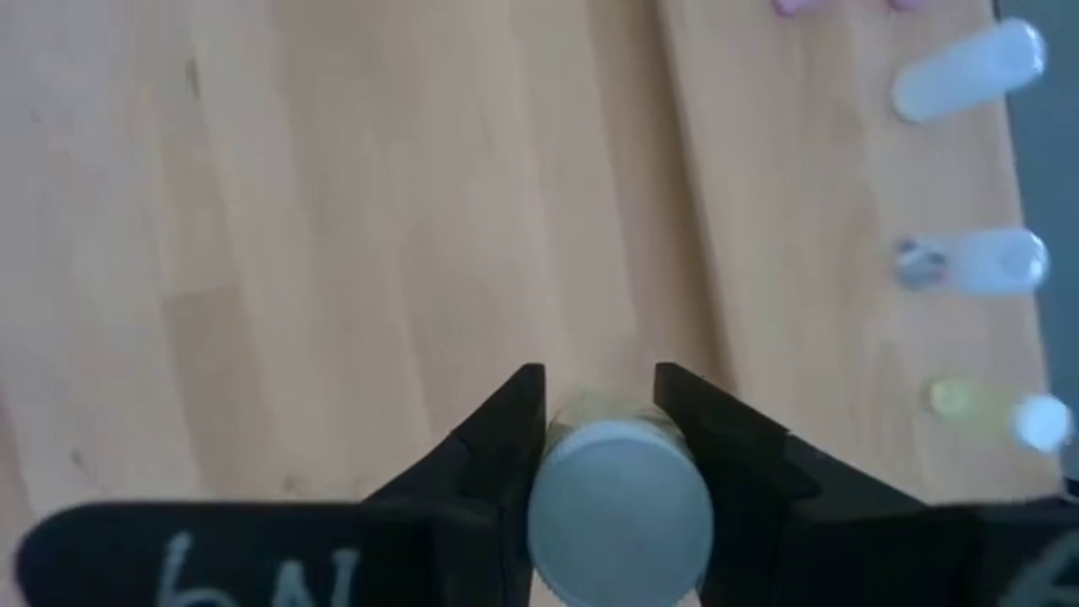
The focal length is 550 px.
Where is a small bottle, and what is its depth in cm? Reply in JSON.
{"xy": [987, 262], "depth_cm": 26.9}
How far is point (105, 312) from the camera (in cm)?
31.8
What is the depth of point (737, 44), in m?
0.307
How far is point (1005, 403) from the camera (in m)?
0.325
